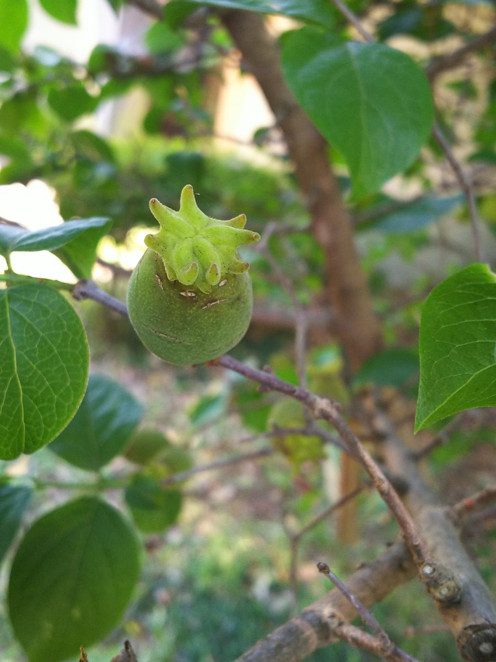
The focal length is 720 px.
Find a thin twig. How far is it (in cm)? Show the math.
Location: (318, 413)
Edge pixels: (80, 281), (424, 545)
Size in the image = sqrt((424 - 80)^2 + (545 - 281)^2) = 434 px
Physical size ≈ 13.0 cm
Depth = focal length * physical size / size in the image = 720 * 13.0 / 434 = 21.6 cm
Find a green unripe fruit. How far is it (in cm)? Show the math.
Location: (191, 284)
Edge pixels: (184, 364), (191, 186)
Size in the image = sqrt((191 - 184)^2 + (364 - 186)^2) = 178 px
Physical size ≈ 4.6 cm
Depth = focal length * physical size / size in the image = 720 * 4.6 / 178 = 18.6 cm
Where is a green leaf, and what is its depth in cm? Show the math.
Location: (361, 102)
Edge pixels: (296, 30), (413, 160)
Size in the image = sqrt((413 - 296)^2 + (160 - 30)^2) = 175 px
Physical size ≈ 6.2 cm
Depth = focal length * physical size / size in the image = 720 * 6.2 / 175 = 25.5 cm
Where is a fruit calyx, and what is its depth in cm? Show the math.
Location: (198, 242)
Edge pixels: (150, 209), (247, 268)
Size in the image = sqrt((247 - 150)^2 + (268 - 209)^2) = 114 px
Physical size ≈ 2.9 cm
Depth = focal length * physical size / size in the image = 720 * 2.9 / 114 = 18.3 cm
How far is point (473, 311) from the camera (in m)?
0.185
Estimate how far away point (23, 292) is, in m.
0.212
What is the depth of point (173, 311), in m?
0.190
